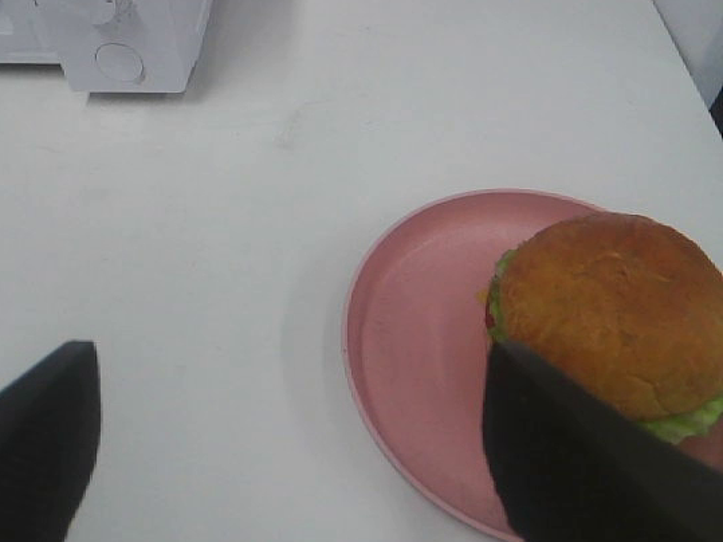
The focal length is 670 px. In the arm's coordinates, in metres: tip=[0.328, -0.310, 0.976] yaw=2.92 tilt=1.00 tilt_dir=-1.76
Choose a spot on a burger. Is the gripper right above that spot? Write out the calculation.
Burger: at (609, 314)
Spot straight below the gripper: below the image
Gap right in the image ≈ 0.132 m
Gap up in the image ≈ 0.087 m
Image right, in the arm's axes = (cos(yaw), sin(yaw)) = (cos(2.92), sin(2.92)) = (-0.976, 0.220)
Image up, in the arm's axes = (-sin(yaw), cos(yaw)) = (-0.220, -0.976)
Move = gap right * image right + gap up * image up = 0.132 * (-0.976, 0.220) + 0.087 * (-0.220, -0.976) = (-0.148, -0.056) m
New position = tip + move = (0.328, -0.310) + (-0.148, -0.056) = (0.180, -0.366) m
Length of the move = sqrt((-0.148)^2 + (-0.056)^2) = 0.158 m
Lined up (within 0.02 m)? 0.158 >= 0.02, so no
